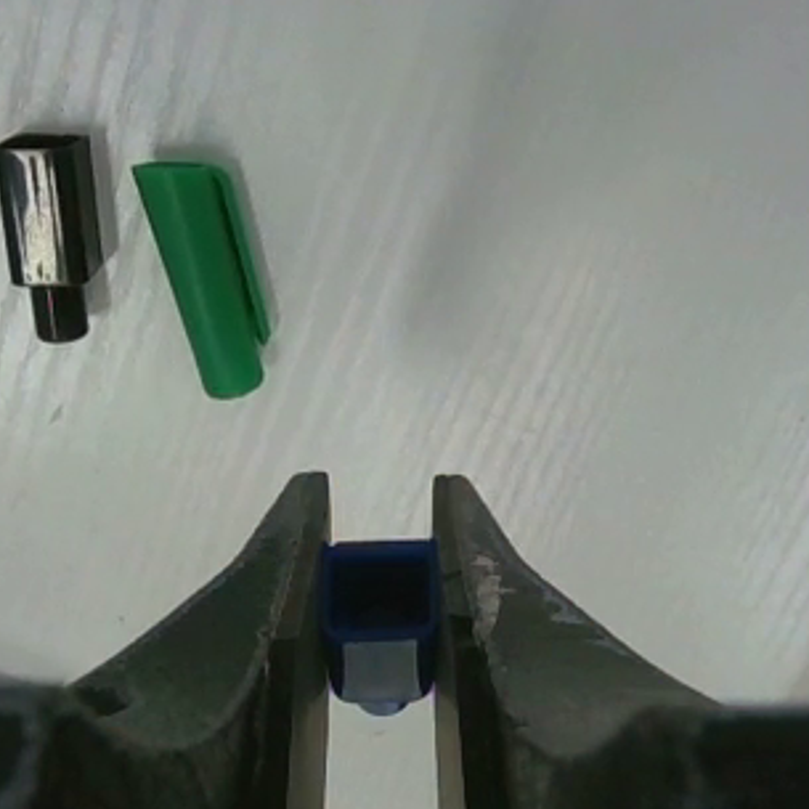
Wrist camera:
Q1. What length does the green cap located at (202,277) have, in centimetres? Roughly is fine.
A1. 4

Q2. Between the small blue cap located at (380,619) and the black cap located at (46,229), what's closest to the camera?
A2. small blue cap

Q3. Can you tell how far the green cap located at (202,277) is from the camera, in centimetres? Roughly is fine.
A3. 17

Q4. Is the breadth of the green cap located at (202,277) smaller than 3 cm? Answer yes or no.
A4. Yes

